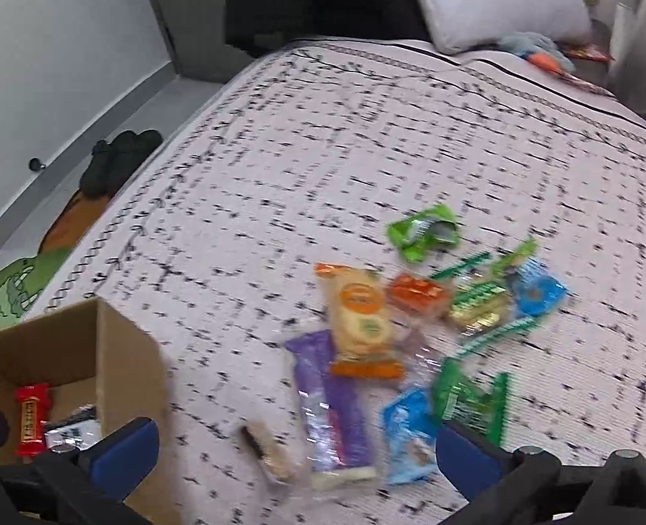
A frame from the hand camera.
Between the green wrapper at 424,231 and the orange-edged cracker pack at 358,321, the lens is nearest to the orange-edged cracker pack.
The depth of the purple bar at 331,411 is 0.271 metres.
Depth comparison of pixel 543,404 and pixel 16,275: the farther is pixel 16,275.
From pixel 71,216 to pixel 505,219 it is 1.153 metres.
